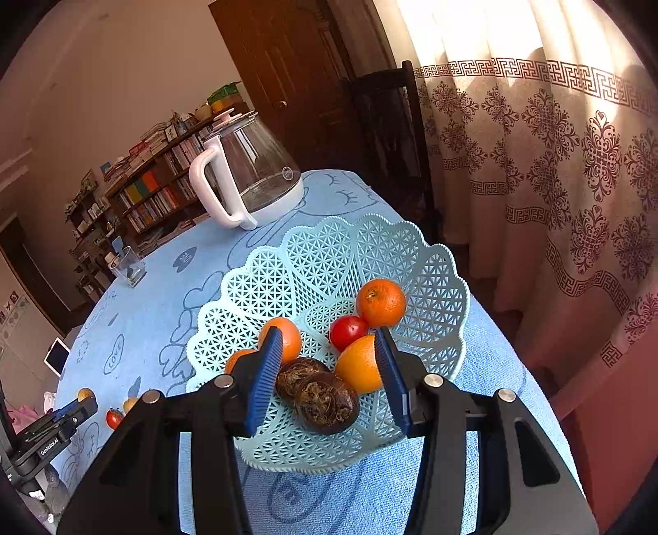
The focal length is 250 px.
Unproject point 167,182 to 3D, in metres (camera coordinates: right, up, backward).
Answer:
(-1.344, 0.741, -1.745)

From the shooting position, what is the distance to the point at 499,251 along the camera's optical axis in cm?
76.8

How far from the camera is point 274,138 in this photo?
0.385 meters

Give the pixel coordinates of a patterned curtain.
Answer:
(555, 164)

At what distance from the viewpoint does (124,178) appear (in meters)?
1.627

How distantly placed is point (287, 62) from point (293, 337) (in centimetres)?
199.8

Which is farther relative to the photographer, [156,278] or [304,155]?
[304,155]

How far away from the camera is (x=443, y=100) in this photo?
72.6 centimetres

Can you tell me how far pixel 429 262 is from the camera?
7.07 inches

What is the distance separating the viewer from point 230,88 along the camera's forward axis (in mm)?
1370

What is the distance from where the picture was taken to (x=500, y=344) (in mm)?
154

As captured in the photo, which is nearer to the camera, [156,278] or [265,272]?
[265,272]

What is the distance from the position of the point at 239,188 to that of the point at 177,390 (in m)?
0.311

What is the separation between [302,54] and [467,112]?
58.74 inches

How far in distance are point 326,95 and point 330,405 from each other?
199.5cm

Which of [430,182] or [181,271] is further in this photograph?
[430,182]

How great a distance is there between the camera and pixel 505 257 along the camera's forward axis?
0.649 m

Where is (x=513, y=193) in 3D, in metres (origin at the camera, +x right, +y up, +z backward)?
(0.490, 0.200, -0.507)

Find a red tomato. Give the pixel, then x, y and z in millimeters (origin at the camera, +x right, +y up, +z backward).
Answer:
[348, 331], at (16, -45, -179)

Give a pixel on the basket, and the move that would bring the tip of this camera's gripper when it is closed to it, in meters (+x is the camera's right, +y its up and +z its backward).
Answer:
[329,234], offset (0.002, 0.071, -0.119)

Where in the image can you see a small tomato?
[114,418]
